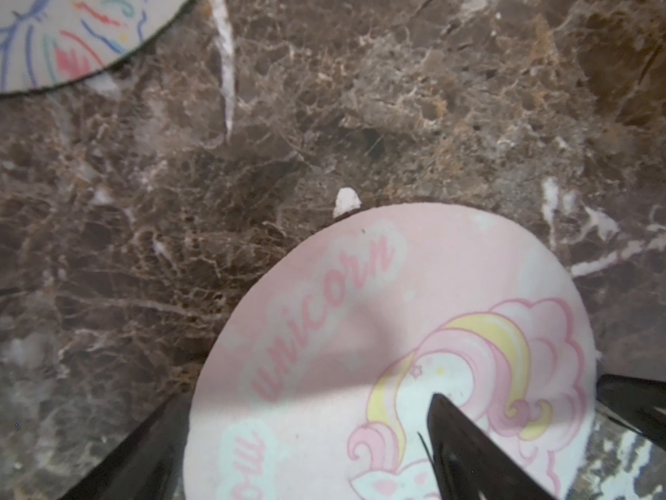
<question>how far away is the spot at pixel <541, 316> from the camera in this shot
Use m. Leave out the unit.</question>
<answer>0.118</answer>
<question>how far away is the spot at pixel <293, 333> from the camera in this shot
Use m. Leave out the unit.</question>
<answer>0.092</answer>
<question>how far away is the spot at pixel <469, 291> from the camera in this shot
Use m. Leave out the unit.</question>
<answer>0.107</answer>
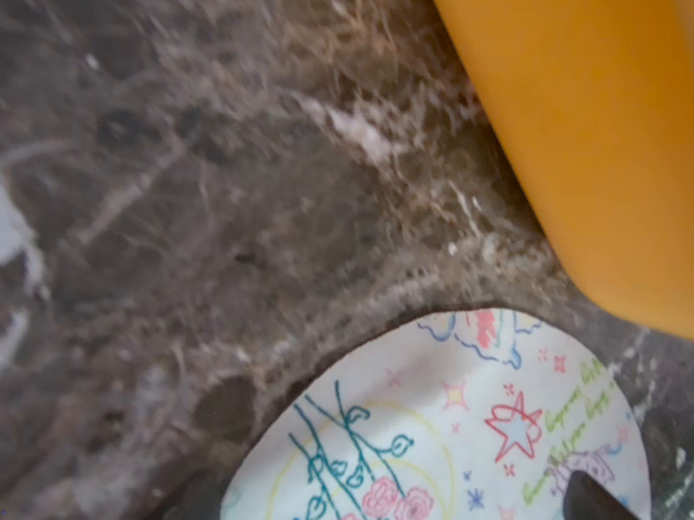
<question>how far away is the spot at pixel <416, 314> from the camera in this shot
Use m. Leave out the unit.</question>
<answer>0.102</answer>
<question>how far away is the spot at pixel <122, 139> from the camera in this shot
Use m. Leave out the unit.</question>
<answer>0.083</answer>
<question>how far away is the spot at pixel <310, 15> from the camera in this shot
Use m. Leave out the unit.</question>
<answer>0.090</answer>
